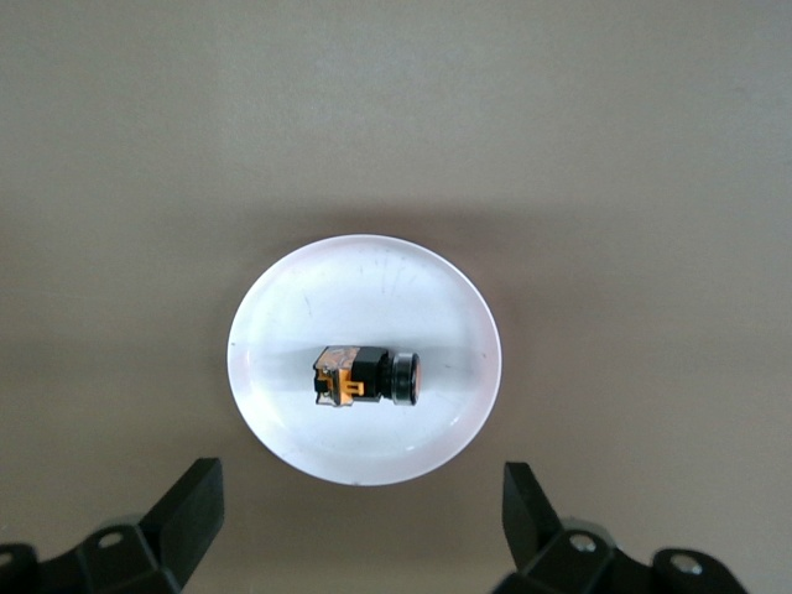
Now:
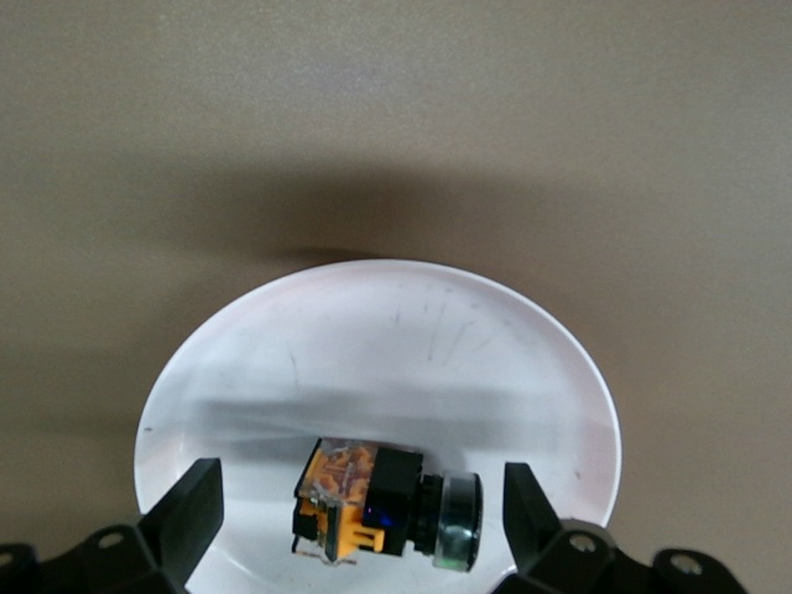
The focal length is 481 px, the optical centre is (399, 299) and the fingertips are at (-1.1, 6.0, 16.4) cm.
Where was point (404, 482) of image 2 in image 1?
[373, 357]
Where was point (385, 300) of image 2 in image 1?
[353, 260]
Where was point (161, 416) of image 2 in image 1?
[238, 339]
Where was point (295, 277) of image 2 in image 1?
[301, 251]
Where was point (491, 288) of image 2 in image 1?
[411, 247]
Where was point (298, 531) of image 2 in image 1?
[318, 390]
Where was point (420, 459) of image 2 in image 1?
[383, 350]
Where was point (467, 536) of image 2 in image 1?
[408, 384]
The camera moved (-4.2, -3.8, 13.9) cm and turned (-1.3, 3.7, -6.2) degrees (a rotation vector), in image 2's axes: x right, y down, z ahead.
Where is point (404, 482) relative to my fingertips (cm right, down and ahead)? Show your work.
Same point in image 1: (373, 357)
Lens distortion: small
Without the rotation = (373, 357) rotated by (1.3, -3.7, 6.2) degrees = (336, 341)
Parallax in y = 341 - 482 = -141 px
Pixels from centre = 341 - 299 = 42 px
Depth = (focal length * move down - pixels from centre * move ahead) / parallax = (481 * (-3.8) - 42 * 13.9) / (-141) = (-1827.8 - 583.8) / (-141) = -2411.6 / (-141) = 17.1 cm
Right of the camera = (x - centre x) * depth / focal length = (404 - 399) * 17.1 / 481 = 0.2 cm
Down from the camera = (y - centre y) * depth / focal length = (482 - 299) * 17.1 / 481 = 6.5 cm
Offset = (right, down, depth) - fingertips = (0.2, 6.5, 17.1) - (-1.1, 6.0, 16.4) = (1.3, 0.5, 0.7) cm
If I closed now, would that point be between the fingertips? maybe
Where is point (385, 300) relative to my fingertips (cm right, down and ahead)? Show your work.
Same point in image 1: (353, 260)
Lens distortion: small
Without the rotation = (353, 260) rotated by (1.3, -3.7, 6.2) degrees = (326, 242)
Parallax in x = 326 - 385 = -59 px
Pixels from centre = 326 - 399 = -73 px
Depth = (focal length * move right - pixels from centre * move ahead) / parallax = (481 * (-4.2) - (-73) * 13.9) / (-59) = (-2020.2 - (-1014.7)) / (-59) = -1005.5 / (-59) = 17.0 cm
Right of the camera = (x - centre x) * depth / focal length = (385 - 399) * 17.0 / 481 = -0.5 cm
Down from the camera = (y - centre y) * depth / focal length = (300 - 299) * 17.0 / 481 = 0.0 cm
Offset = (right, down, depth) - fingertips = (-0.5, 0.0, 17.0) - (-1.1, 6.0, 16.4) = (0.6, -6.0, 0.6) cm
If I closed now, would that point be between the fingertips? no
